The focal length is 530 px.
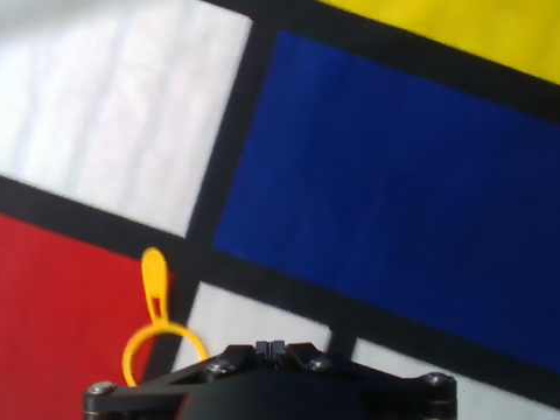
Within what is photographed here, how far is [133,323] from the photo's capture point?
37.5 cm

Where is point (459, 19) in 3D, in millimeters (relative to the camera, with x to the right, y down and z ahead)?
(121, -129, 357)

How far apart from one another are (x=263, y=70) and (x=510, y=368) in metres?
0.268

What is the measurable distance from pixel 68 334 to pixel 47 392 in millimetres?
45

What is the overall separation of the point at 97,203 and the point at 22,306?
91 millimetres

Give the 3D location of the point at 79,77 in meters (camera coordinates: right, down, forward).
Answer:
(-0.139, -0.092, 0.367)

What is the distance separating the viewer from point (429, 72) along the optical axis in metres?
0.360

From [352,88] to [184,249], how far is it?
16.2 centimetres

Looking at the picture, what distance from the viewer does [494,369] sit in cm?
36.9

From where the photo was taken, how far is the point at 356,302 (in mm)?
369

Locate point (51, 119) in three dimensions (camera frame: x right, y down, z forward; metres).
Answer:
(-0.159, -0.063, 0.369)

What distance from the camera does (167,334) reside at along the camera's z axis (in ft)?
1.230

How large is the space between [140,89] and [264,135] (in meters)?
0.092

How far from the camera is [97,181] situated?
0.370 meters

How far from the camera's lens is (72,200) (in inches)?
14.63

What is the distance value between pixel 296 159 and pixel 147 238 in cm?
11.9

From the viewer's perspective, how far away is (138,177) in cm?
36.9

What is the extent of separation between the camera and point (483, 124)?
14.19 inches
